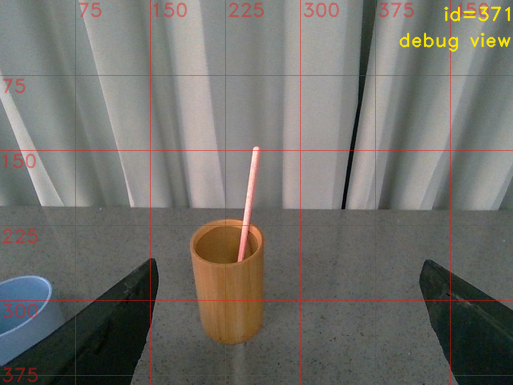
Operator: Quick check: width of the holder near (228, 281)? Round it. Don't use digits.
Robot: Seven centimetres.
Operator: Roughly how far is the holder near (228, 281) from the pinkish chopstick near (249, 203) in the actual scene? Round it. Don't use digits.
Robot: Nine centimetres.
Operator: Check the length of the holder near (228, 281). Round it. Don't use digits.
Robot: Fifteen centimetres.
